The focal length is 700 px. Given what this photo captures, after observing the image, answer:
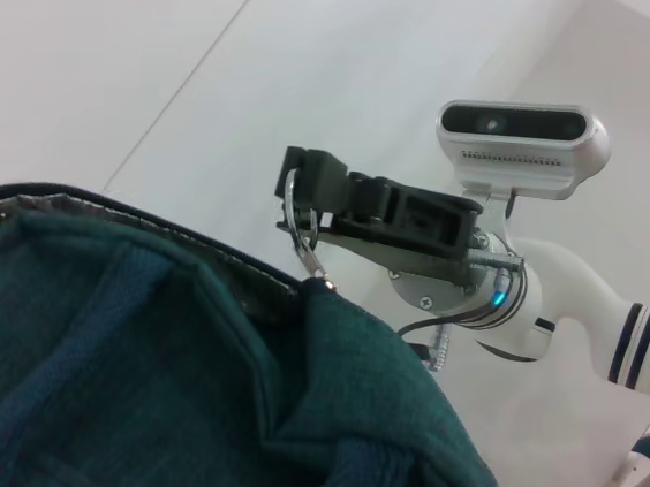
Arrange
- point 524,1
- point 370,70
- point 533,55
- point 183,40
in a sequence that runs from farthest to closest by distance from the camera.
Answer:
point 533,55
point 524,1
point 370,70
point 183,40

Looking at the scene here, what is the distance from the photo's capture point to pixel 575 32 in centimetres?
154.1

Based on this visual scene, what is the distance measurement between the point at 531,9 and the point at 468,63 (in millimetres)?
202

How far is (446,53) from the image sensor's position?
1.080 m

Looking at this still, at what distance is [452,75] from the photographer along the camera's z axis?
1.157 m

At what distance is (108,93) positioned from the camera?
0.552 m

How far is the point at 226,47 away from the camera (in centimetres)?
63.6

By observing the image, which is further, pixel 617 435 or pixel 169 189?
pixel 617 435

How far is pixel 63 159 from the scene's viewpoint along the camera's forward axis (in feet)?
1.831

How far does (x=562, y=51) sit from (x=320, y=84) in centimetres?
92.8

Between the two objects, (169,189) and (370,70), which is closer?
(169,189)

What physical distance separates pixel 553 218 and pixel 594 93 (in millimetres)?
284

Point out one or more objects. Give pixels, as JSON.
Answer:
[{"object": "bag", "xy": [187, 373]}, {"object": "ring", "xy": [292, 217]}]

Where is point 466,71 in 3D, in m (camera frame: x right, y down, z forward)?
(0.240, -0.293, 1.208)

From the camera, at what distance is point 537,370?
1585 mm

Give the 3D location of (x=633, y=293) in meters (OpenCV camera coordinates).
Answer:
(0.677, 0.109, 1.565)

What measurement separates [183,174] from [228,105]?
0.083m

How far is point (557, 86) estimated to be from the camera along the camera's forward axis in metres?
1.563
